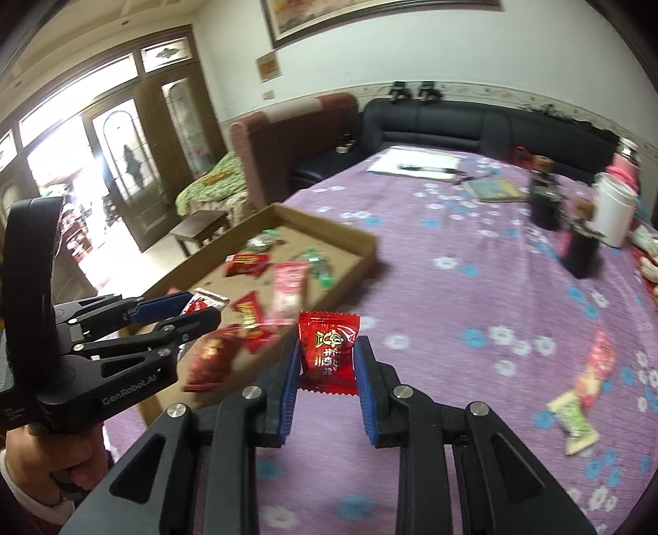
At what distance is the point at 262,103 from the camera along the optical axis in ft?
6.983

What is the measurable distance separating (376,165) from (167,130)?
2.960 m

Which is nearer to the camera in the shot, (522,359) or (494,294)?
(522,359)

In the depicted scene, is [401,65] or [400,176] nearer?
[400,176]

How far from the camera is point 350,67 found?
1.401m

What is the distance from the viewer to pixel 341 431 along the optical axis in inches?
6.44

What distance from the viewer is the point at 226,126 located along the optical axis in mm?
2671

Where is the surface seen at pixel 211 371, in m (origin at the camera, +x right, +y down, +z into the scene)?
(-0.104, 0.084, 0.197)

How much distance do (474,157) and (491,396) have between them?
58.5cm

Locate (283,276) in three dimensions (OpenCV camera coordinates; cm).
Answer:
(-4.9, -0.1, 28.2)

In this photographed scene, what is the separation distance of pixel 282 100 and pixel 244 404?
2.611m

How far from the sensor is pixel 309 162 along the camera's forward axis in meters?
1.382

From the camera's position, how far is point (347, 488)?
0.128m

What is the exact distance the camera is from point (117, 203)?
79.50 inches

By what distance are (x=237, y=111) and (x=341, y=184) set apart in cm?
286.0

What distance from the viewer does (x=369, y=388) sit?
0.078 metres

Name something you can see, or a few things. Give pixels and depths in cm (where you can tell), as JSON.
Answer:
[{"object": "red-and-pink packet", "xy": [596, 362]}, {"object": "purple flowered cloth", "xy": [452, 309], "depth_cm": 22.6}, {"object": "green-and-cream packet", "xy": [574, 420]}, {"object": "small red candy wrapper", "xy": [327, 350], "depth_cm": 11.5}]

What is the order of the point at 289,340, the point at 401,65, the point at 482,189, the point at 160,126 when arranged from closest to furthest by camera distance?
the point at 289,340, the point at 482,189, the point at 401,65, the point at 160,126
